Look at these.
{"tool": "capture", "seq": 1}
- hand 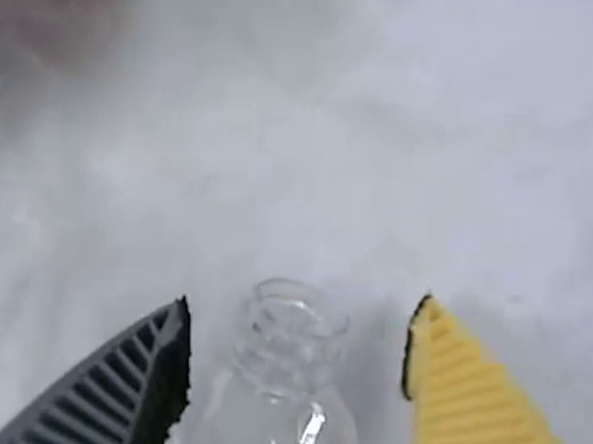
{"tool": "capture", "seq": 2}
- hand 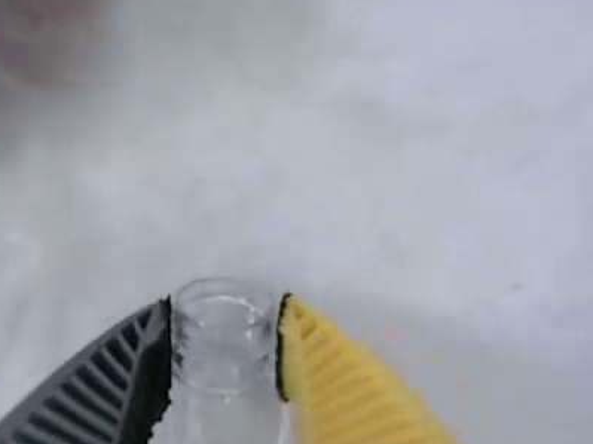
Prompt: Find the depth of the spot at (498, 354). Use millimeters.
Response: The spot at (498, 354) sits about 152 mm away.

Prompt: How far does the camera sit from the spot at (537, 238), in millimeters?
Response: 141 mm or so.

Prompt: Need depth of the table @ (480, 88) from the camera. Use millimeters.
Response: 127 mm or so.

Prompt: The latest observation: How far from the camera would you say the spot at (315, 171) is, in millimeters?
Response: Approximately 133 mm.

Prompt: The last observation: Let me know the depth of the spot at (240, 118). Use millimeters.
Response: 128 mm, roughly.

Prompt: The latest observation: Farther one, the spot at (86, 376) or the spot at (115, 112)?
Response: The spot at (115, 112) is the more distant one.

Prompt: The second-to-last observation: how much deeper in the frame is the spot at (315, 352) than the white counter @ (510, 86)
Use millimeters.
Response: Depth difference is 24 mm.

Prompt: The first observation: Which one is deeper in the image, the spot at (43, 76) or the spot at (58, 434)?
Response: The spot at (43, 76) lies farther out.

